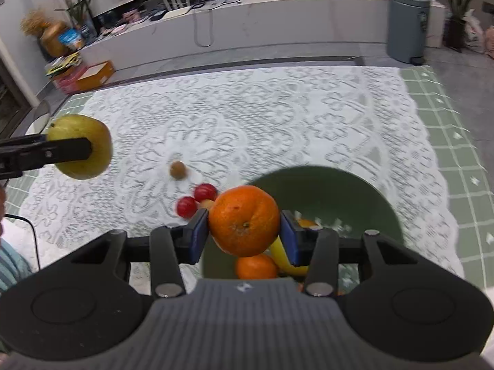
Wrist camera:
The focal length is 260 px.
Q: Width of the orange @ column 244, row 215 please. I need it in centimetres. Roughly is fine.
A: Roughly 4 centimetres.
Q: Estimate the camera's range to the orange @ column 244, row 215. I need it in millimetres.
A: Roughly 132 millimetres.
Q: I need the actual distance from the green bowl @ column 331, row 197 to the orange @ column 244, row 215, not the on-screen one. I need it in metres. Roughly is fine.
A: Roughly 0.19 metres.
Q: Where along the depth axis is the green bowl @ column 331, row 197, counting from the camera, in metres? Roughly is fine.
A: Roughly 0.29 metres.
